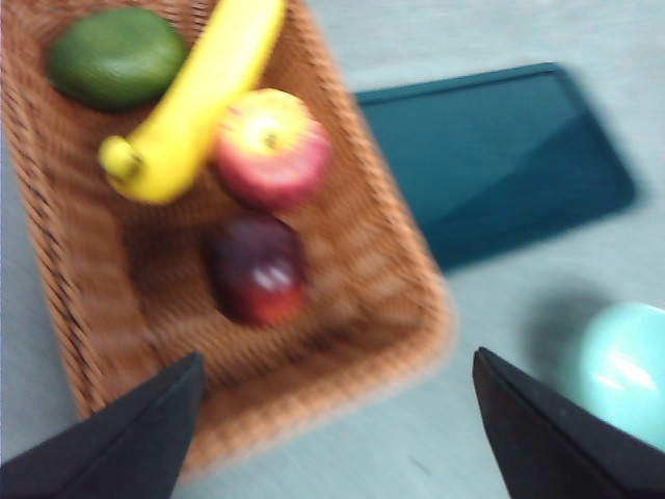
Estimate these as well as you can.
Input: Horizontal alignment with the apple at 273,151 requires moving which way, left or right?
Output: That's left.
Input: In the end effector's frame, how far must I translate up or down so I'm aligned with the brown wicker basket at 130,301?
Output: You'd move 55 mm down.
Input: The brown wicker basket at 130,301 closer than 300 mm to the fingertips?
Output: Yes
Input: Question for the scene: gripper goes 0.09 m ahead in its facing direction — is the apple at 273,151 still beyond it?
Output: Yes
